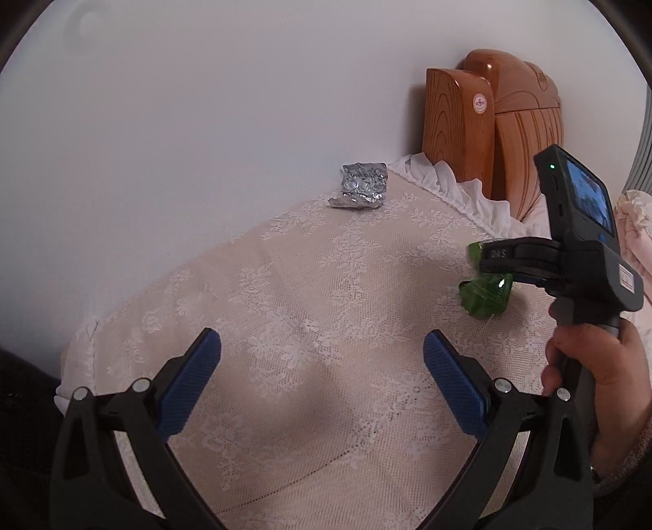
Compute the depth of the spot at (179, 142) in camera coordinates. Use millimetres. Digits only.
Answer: 221
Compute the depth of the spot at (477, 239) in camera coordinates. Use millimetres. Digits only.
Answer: 287
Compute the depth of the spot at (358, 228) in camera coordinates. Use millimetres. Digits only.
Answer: 320
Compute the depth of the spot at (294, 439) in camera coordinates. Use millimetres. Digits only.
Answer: 169
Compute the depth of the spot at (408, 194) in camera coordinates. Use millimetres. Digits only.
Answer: 358
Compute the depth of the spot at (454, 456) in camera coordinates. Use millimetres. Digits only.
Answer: 138
